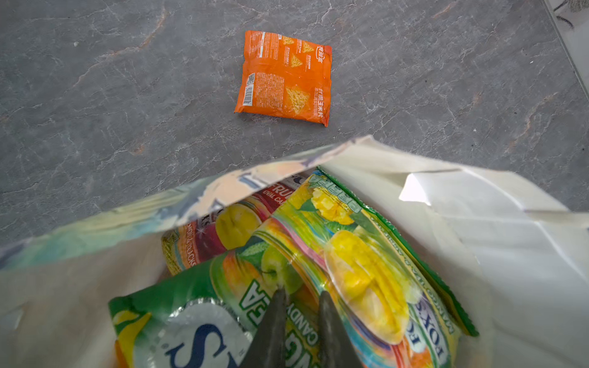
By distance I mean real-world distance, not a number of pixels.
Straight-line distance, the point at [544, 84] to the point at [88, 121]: 80.2 centimetres.
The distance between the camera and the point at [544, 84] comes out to 39.1 centimetres.
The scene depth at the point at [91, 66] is 31.9 centimetres.
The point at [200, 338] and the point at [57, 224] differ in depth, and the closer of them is the point at [200, 338].
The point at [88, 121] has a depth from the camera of 30.8 centimetres.
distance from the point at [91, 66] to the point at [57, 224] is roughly 21.5 centimetres
